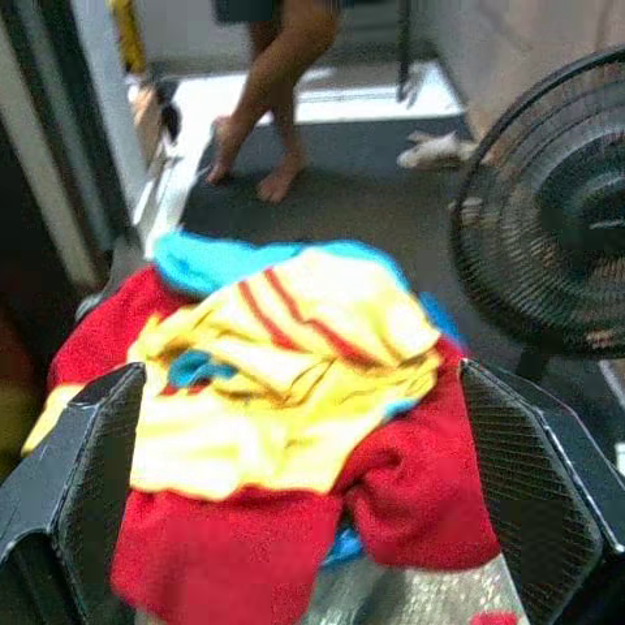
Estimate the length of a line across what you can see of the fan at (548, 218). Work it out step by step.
Real size ≈ 30.1 cm
Opposite edges: (548, 78), (548, 356)
Size in pixels = 356 − 78 = 278 px
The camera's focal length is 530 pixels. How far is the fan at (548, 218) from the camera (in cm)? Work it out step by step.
Distance = focal length × real size / size in pixels = 530 × 30.1 / 278 = 57.4 cm
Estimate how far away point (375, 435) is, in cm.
32.1
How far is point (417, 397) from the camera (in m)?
0.365
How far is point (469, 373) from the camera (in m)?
0.105
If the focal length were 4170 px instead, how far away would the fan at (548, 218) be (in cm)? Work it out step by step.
Distance = focal length × real size / size in pixels = 4170 × 30.1 / 278 = 451.5 cm
